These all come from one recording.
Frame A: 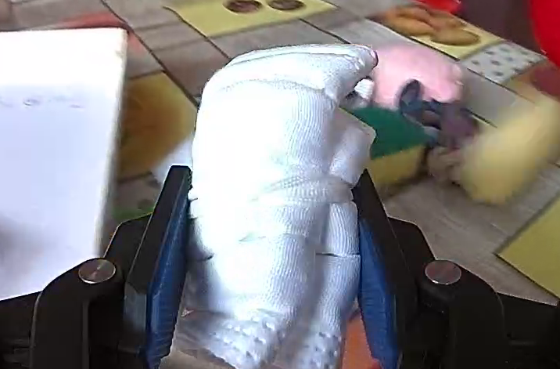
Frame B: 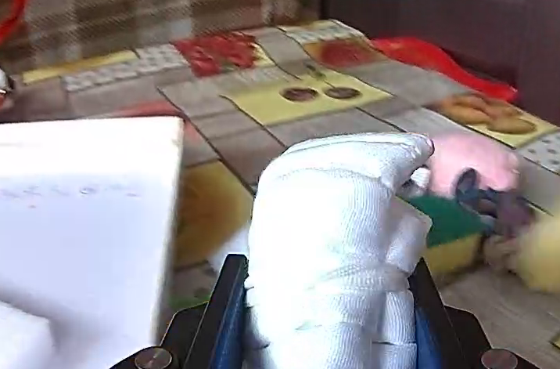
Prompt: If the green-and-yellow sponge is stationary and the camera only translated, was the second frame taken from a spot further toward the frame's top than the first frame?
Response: yes

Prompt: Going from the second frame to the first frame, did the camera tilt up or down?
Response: down

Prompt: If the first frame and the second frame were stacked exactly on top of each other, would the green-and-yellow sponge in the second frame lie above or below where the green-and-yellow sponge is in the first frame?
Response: below

